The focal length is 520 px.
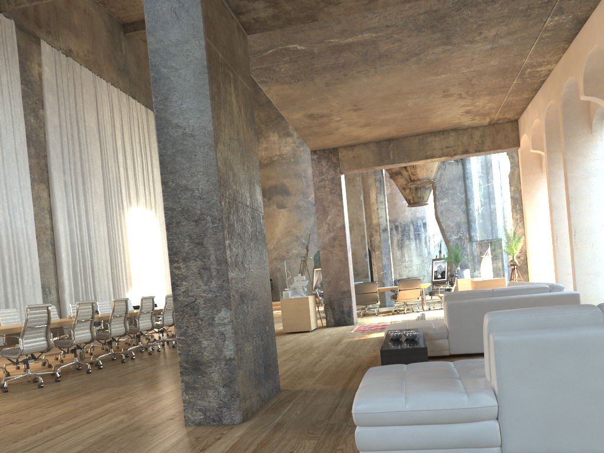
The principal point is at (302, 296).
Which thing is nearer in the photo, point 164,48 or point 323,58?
point 164,48

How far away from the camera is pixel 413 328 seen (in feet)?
18.9

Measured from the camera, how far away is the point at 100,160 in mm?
17218

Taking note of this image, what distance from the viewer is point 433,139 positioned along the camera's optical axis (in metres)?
10.7

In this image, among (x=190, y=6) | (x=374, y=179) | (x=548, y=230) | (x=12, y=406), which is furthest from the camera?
(x=374, y=179)

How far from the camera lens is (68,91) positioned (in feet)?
52.0

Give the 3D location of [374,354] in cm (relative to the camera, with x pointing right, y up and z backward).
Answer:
(91, -73, -649)

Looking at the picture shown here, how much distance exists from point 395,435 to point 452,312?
132 inches

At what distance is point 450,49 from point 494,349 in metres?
5.68

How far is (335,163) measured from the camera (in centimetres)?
1118

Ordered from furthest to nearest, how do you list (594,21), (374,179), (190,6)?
(374,179) → (594,21) → (190,6)

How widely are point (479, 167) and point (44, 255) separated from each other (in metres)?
50.0

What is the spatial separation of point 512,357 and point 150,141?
20682 millimetres

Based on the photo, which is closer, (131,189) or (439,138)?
(439,138)

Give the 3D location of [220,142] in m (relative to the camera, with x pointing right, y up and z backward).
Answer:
(-0.59, 1.12, -3.76)

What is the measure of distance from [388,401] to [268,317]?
7.27 feet

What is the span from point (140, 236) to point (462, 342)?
16.1 meters

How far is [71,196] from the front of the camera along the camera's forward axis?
1548 centimetres

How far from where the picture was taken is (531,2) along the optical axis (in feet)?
19.0

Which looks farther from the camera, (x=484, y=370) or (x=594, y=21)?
(x=594, y=21)

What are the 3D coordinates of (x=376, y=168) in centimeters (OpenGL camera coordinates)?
(160, 276, -1115)

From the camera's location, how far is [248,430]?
137 inches

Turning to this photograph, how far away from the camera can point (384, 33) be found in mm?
6183
